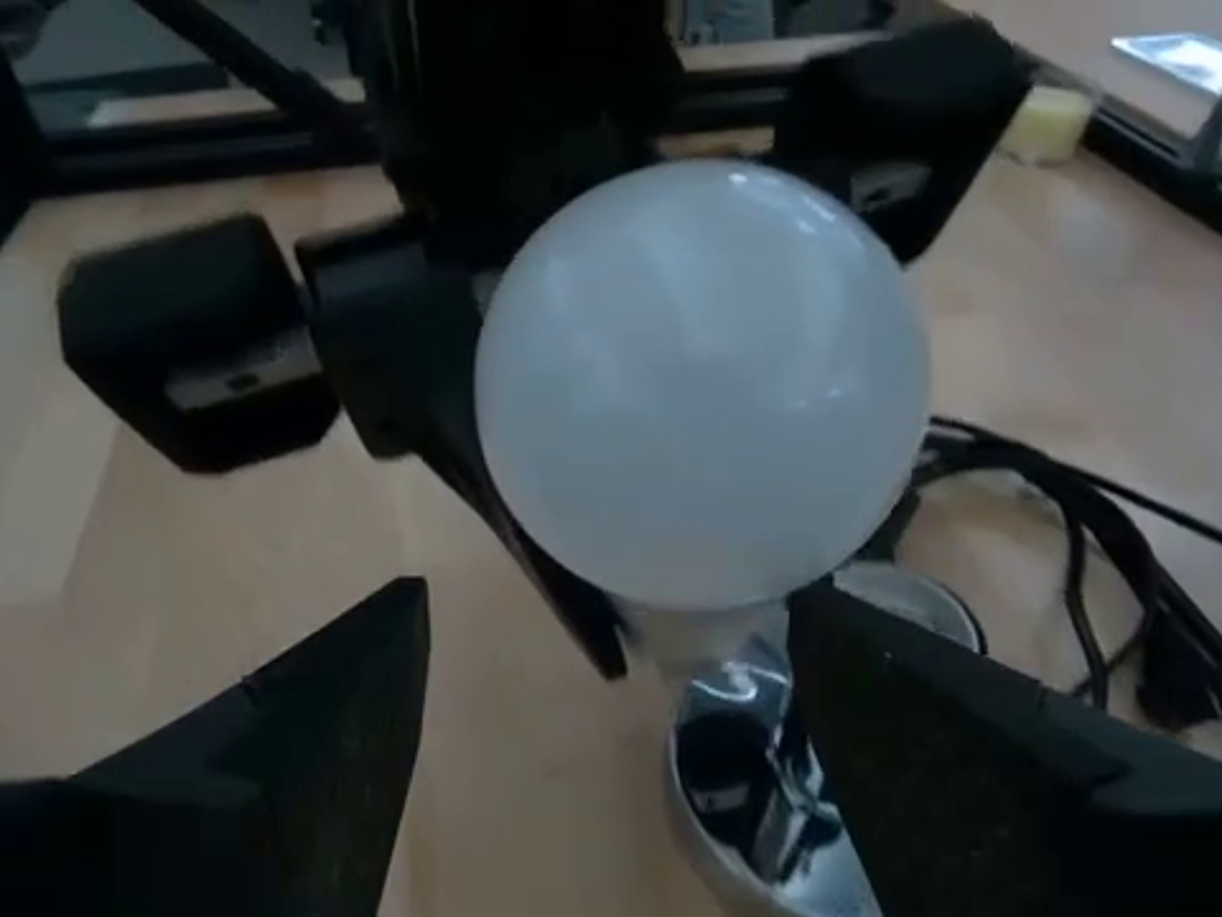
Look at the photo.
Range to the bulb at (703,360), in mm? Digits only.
91
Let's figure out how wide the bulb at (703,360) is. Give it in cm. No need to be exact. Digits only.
5
